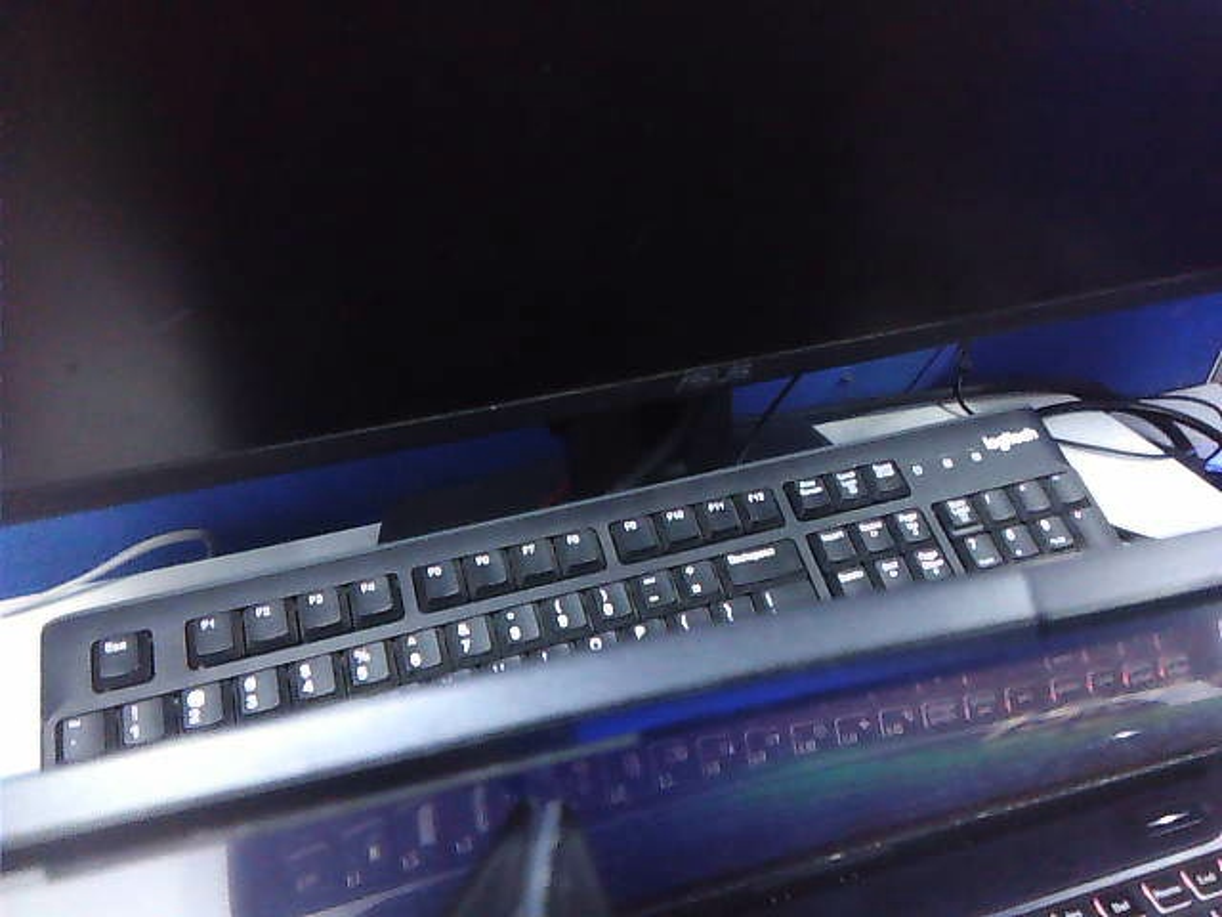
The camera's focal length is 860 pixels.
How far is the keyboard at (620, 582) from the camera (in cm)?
35.4
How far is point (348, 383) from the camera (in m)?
0.273
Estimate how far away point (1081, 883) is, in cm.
29.2
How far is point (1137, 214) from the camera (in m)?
0.333
